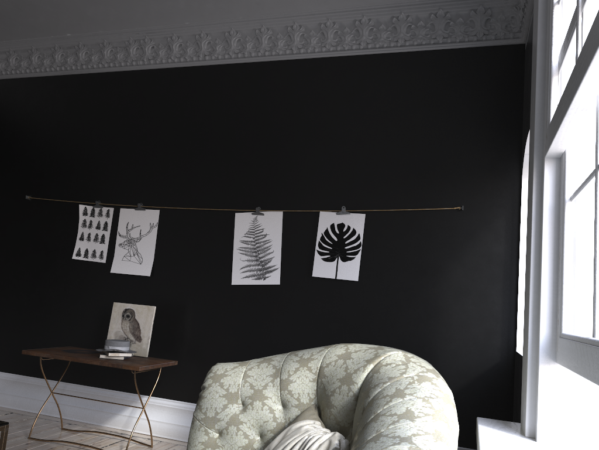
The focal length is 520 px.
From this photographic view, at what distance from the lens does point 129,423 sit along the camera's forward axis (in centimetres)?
476

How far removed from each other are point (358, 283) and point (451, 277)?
0.74 m

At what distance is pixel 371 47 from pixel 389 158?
103 cm

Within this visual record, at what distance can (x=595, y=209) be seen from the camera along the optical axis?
1372 mm

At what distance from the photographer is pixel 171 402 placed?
185 inches

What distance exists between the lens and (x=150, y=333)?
4521 mm

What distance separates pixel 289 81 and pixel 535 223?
3.35 metres

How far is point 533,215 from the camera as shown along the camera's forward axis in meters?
1.91

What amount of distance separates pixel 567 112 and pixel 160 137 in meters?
4.32

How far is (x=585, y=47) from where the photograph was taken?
1.23 meters

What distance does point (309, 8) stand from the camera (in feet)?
15.3

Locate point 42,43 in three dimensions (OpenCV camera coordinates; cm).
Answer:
(-281, -210, 569)

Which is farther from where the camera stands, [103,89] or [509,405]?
[103,89]

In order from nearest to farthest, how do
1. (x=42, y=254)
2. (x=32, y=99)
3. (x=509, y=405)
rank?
(x=509, y=405) < (x=42, y=254) < (x=32, y=99)

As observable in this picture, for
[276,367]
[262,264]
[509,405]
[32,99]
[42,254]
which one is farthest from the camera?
[32,99]

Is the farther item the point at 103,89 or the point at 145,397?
the point at 103,89

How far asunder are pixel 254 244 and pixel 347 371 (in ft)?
8.24

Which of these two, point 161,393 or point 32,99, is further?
point 32,99

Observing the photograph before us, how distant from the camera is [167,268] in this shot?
491cm

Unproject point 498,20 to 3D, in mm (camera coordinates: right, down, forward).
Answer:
(1624, -1752, 4241)

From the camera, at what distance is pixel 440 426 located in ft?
5.22

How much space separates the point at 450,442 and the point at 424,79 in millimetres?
3522

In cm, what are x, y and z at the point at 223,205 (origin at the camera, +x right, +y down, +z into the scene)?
(-71, -28, 483)
